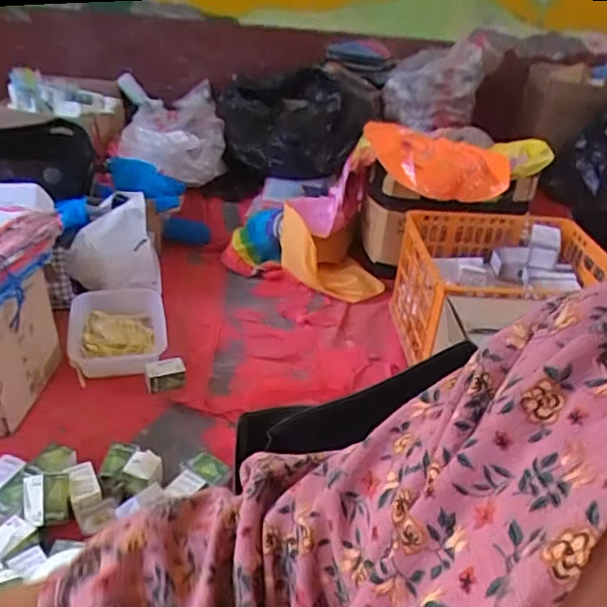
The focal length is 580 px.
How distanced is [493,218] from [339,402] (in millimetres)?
920

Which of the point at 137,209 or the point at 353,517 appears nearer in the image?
the point at 353,517

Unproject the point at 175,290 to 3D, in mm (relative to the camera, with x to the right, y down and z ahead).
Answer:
(-331, -33, 1511)

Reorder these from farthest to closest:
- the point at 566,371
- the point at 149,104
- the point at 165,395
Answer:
the point at 149,104 > the point at 165,395 > the point at 566,371

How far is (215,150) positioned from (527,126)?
1457 millimetres

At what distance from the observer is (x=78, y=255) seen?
144.5cm

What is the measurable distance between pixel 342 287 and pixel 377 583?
1.47m

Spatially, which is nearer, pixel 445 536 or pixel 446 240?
pixel 445 536

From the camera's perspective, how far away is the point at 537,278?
4.931 ft

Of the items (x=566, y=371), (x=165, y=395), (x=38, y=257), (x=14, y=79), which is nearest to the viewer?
(x=566, y=371)

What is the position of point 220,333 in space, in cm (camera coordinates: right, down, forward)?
(-20.7, 7.5, 146.5)

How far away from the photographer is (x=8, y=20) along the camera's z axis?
2057 mm

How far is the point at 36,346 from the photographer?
3.883 feet

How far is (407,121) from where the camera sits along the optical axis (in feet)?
8.74

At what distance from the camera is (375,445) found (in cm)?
27.6

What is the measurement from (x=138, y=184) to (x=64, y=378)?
748 millimetres

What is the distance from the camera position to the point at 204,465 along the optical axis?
1070mm

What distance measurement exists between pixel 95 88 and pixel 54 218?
47.11 inches

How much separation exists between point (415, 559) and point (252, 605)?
98mm

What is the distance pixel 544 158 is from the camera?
1670mm

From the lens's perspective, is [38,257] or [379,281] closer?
[38,257]

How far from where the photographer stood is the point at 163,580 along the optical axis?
28.4 cm

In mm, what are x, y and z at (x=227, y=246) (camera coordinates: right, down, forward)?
(-243, -183, 1866)
